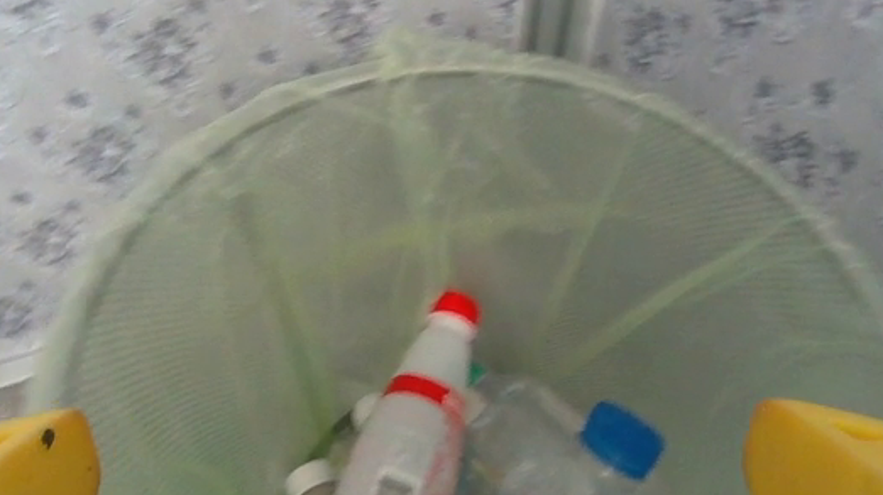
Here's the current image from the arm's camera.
**To push the bin seen at (645, 271) off the nearer of the photo's left and right edges, which side of it do I poke, left or right?**
Left

**Does the bin seen at (645, 271) come before or after the image centre in a right-to-left scan?**
Before

